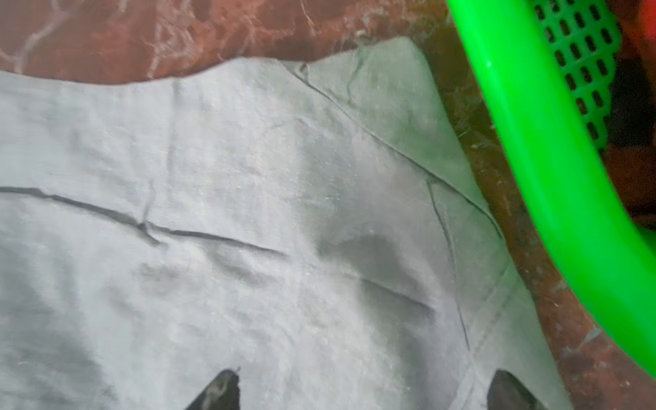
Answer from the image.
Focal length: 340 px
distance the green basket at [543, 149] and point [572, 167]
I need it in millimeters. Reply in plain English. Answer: The direct distance between the green basket at [543, 149] and point [572, 167] works out to 7 mm.
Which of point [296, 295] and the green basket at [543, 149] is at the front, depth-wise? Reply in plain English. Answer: Point [296, 295] and the green basket at [543, 149] differ in depth, and the closer of them is the green basket at [543, 149].
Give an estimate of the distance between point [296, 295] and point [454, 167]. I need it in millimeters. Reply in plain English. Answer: Going straight from point [296, 295] to point [454, 167] covers 101 mm.
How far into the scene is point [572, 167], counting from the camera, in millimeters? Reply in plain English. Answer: Point [572, 167] is at a depth of 69 mm.
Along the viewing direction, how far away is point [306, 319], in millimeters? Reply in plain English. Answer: The range from the camera to point [306, 319] is 172 mm.
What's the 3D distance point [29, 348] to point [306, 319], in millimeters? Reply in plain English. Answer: The straight-line distance between point [29, 348] and point [306, 319] is 230 mm.
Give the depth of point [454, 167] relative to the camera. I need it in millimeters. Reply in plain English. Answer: Point [454, 167] lies at roughly 133 mm from the camera.
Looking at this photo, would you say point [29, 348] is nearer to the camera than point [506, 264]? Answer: nope
